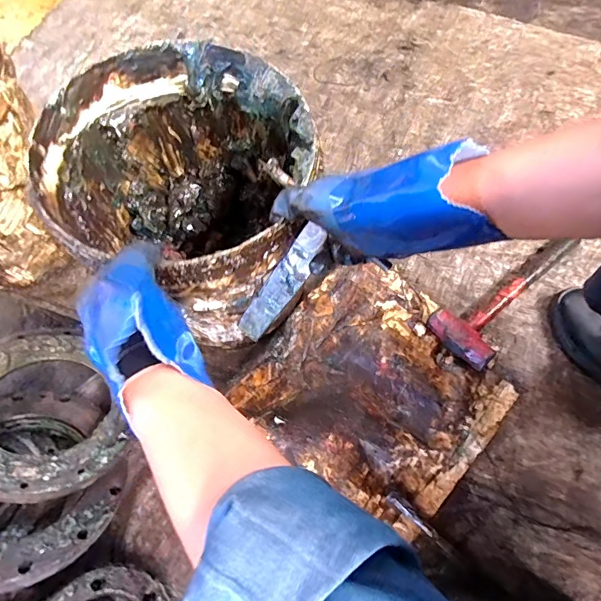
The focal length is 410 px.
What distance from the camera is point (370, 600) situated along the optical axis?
16.7 cm

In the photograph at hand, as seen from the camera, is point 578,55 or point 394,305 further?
point 578,55

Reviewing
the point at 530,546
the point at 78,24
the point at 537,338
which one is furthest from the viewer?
the point at 78,24

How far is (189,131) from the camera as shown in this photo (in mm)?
599

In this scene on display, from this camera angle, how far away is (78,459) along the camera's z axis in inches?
20.61

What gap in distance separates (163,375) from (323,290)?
0.439 metres

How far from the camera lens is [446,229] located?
320mm

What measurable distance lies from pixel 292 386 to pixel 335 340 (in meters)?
0.100

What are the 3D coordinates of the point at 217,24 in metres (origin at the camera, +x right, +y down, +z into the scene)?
(-0.197, -0.652, 0.980)

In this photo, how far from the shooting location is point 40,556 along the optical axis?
1.540ft

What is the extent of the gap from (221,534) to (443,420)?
493mm

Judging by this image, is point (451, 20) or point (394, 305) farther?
point (451, 20)

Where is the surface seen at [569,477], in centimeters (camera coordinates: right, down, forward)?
(38.2, 25.2, 58.8)

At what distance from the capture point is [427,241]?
0.336m

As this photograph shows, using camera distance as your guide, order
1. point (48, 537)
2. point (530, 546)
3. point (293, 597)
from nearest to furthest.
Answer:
point (293, 597) < point (48, 537) < point (530, 546)

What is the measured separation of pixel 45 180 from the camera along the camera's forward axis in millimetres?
446

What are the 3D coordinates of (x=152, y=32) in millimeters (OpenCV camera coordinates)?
(-352, -640, 987)

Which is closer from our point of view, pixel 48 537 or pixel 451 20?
pixel 48 537

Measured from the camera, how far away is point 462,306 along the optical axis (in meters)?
0.702

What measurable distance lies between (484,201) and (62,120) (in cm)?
46.1

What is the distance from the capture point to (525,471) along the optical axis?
1.946ft

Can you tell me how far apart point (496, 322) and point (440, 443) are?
0.741 ft

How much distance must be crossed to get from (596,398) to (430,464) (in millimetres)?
278
